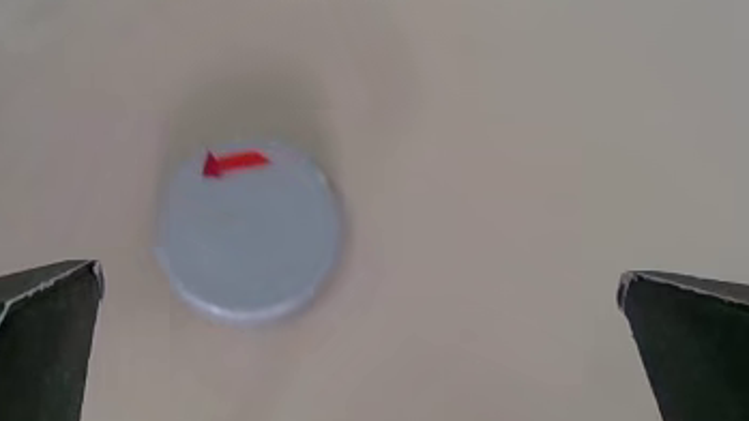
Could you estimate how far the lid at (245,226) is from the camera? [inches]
9.2
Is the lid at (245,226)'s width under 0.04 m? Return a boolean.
false
